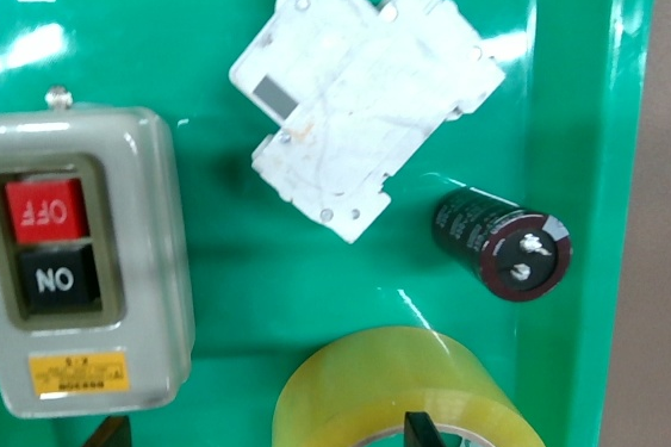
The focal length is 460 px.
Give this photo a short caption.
Electrical parts and tape in a green tray

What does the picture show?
A green tray holds a grey switch box with red and black buttons, a white circuit breaker, a dark capacitor and a roll of yellowish clear tape, with dark gripper tips at the bottom edge.

Please say distance from gripper finger tip until the tape located at 390,374. No need to be exact. Don't use digits.
five centimetres

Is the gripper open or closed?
Open

How much lateral travel brings the tool tip in line with the dark capacitor located at 504,243? No need to be exact. Don't use digits.
right seven centimetres

